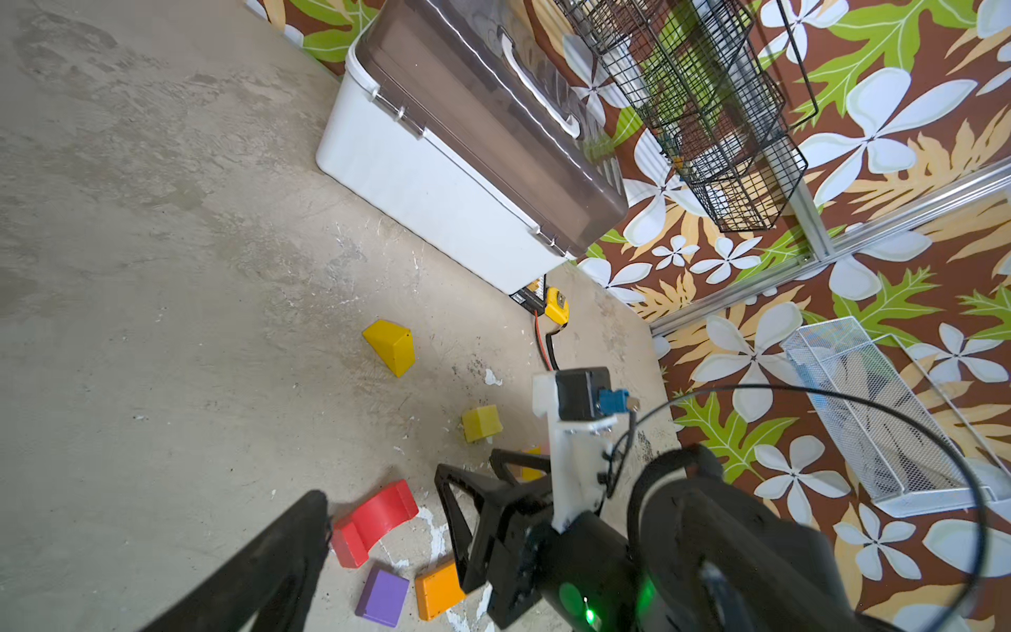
When the purple block at 380,604 and the yellow cube at 482,424 are compared by camera distance, the farther is the yellow cube.
Physically, the yellow block at 387,336 is about 2in in length.
Judging by eye, the yellow block at 387,336 is 14in from the camera.
